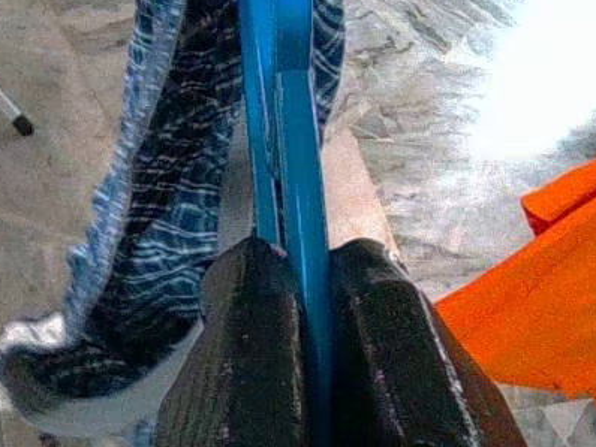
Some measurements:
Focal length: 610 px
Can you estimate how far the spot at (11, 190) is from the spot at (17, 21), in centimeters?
roughly 39.3 centimeters

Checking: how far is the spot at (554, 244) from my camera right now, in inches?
roughly 26.3 inches

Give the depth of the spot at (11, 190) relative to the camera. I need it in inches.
roughly 36.7 inches

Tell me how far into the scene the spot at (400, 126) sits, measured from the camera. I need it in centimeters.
roughly 135.1 centimeters

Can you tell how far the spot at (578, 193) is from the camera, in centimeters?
roughly 63.6 centimeters

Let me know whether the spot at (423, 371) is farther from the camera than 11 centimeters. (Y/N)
N

